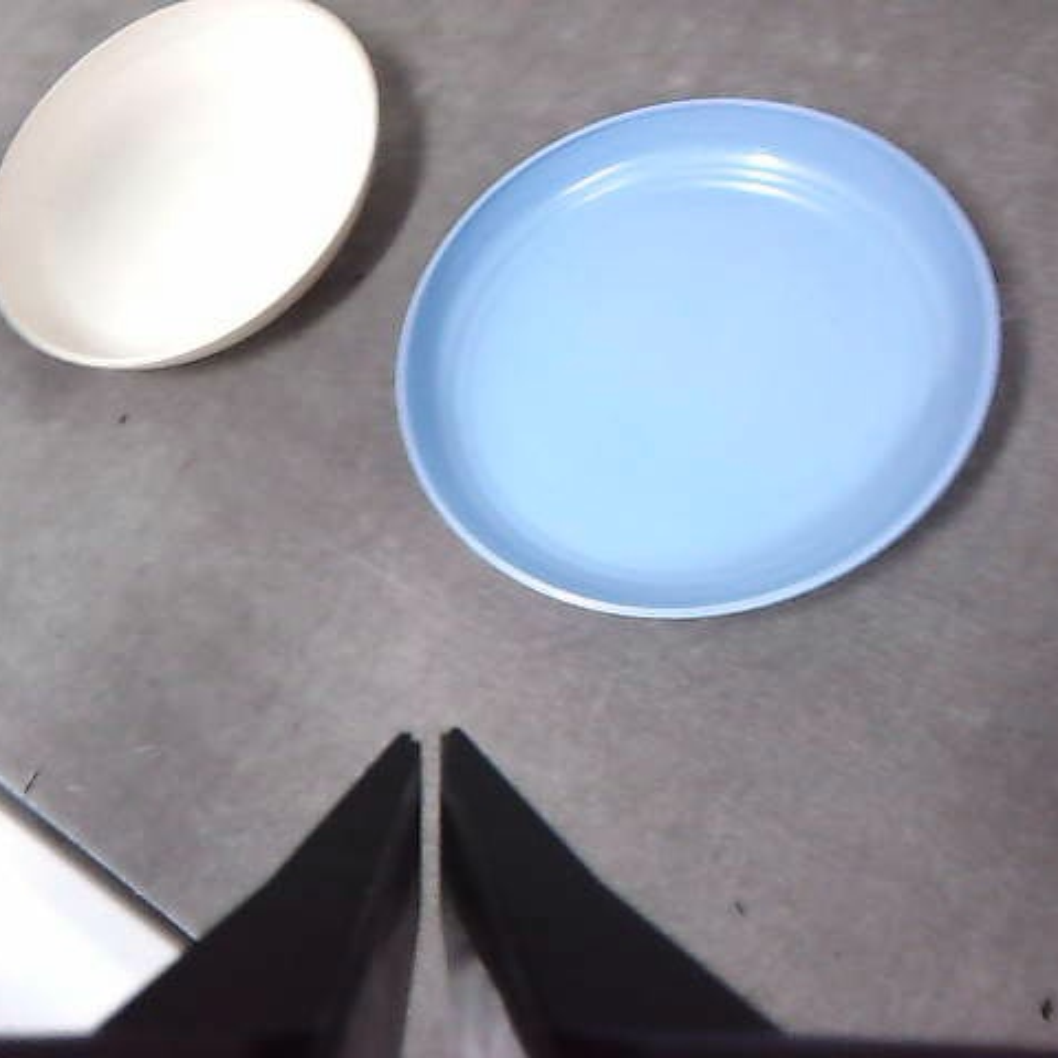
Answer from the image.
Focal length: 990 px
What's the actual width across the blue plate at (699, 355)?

The blue plate at (699, 355): about 0.200 meters.

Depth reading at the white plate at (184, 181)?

0.472 meters.

